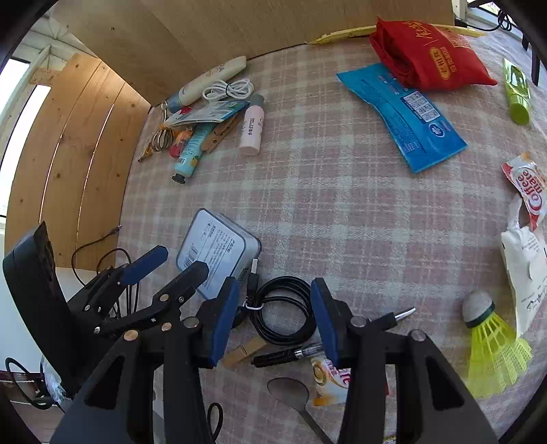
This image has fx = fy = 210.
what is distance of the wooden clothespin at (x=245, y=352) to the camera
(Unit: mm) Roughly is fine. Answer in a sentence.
It's roughly 162 mm from the lens.

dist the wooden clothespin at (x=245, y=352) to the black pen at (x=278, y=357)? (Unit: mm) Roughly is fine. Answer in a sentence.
They're about 33 mm apart.

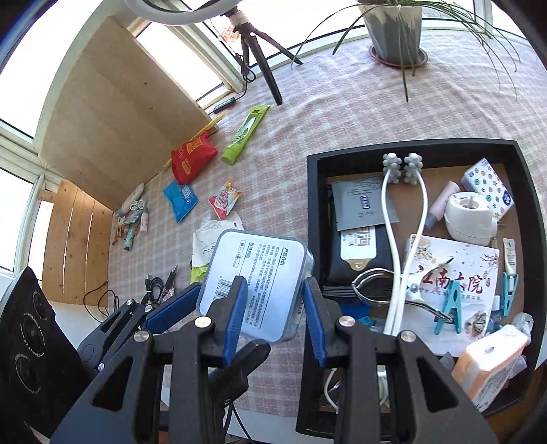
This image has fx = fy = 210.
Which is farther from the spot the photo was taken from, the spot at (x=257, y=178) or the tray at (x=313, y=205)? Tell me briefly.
The spot at (x=257, y=178), I'd say.

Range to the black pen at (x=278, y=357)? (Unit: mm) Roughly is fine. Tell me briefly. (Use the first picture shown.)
Close to 147 mm.

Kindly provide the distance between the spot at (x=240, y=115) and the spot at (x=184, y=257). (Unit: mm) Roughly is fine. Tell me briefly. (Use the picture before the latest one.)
Approximately 168 mm.

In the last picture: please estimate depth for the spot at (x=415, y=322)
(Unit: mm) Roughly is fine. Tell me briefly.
Approximately 156 mm.

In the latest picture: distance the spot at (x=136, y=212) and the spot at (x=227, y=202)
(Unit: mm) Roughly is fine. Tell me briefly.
About 356 mm, straight-line.

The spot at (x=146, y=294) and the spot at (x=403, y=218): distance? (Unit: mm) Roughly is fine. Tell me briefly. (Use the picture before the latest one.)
Somewhere around 324 mm.

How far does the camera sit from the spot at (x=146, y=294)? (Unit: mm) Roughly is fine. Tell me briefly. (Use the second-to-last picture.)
Approximately 256 mm.

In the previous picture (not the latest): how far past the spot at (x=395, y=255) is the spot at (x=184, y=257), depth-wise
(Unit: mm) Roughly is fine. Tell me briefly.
by 58 mm

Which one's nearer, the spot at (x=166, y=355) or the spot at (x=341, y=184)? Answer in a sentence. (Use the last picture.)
The spot at (x=166, y=355) is closer.

